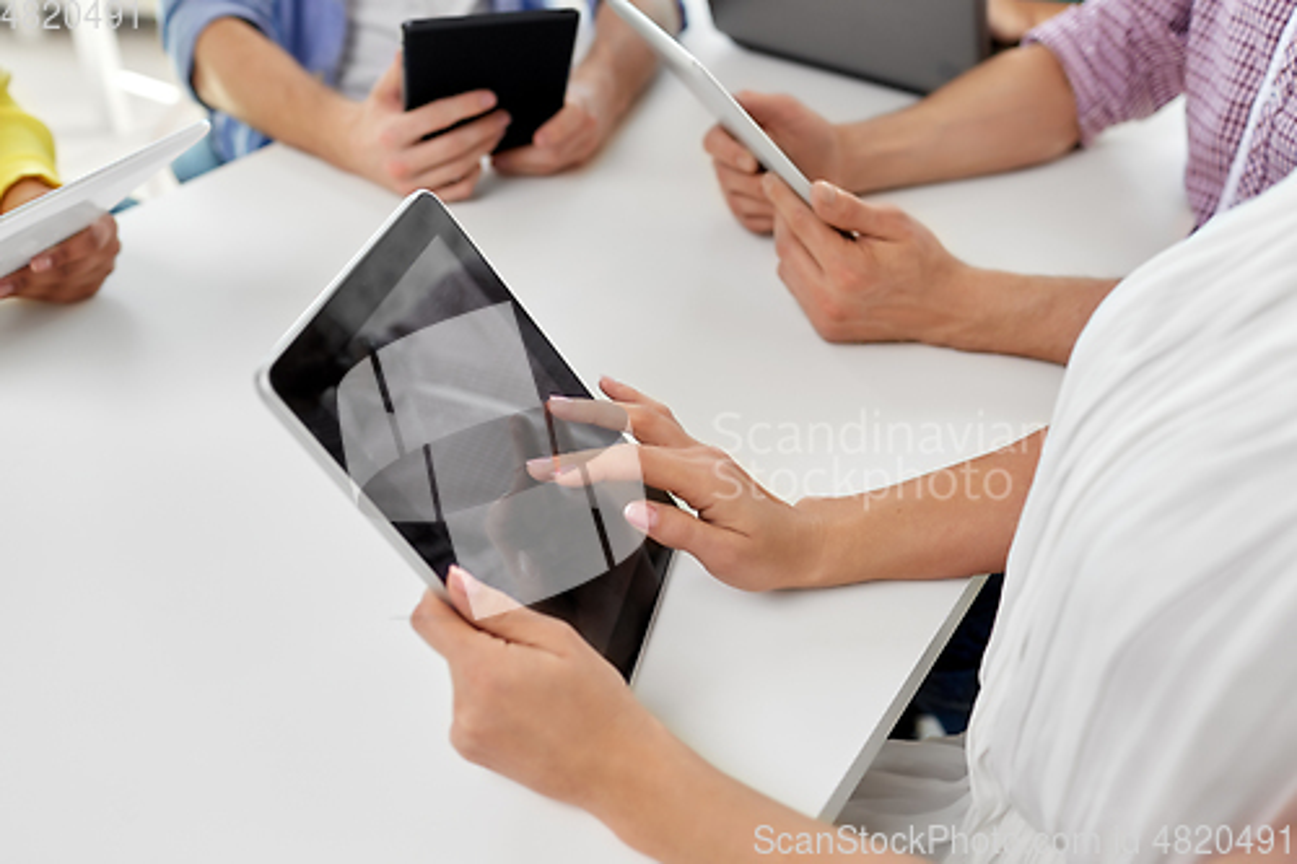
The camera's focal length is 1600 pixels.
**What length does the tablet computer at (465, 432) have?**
approximately 23.0 cm

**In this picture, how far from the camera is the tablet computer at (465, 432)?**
approximately 75.8 cm

